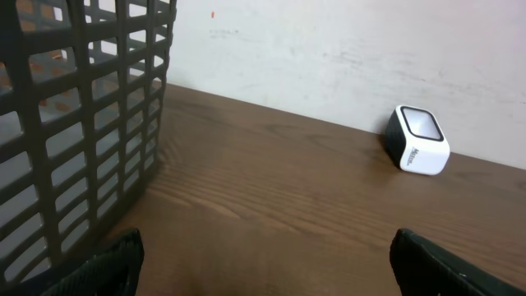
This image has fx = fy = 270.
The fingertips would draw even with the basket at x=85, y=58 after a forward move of 8.5 cm.
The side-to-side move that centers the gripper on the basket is 10.1 cm left.
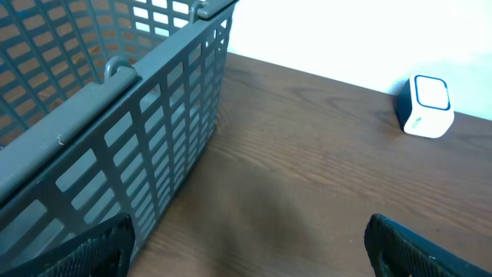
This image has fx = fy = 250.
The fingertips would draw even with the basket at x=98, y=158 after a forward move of 5.9 cm.
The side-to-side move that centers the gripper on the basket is 9.0 cm left.
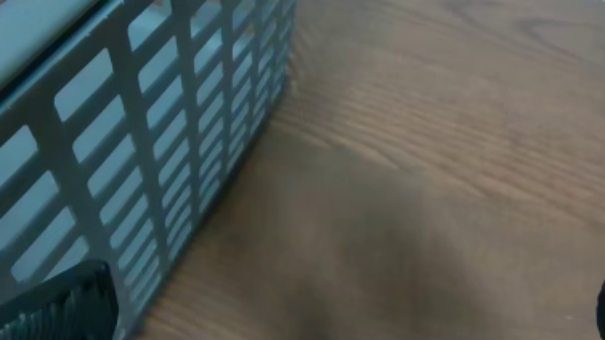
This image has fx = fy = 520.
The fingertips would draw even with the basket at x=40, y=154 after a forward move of 5.8 cm.
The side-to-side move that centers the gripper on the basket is 9.1 cm left.
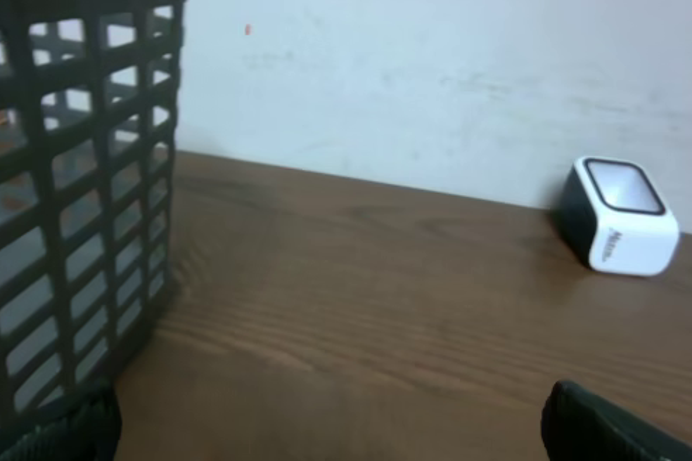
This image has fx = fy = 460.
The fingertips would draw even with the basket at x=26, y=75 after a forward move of 8.3 cm.
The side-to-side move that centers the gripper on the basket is 9.7 cm left.
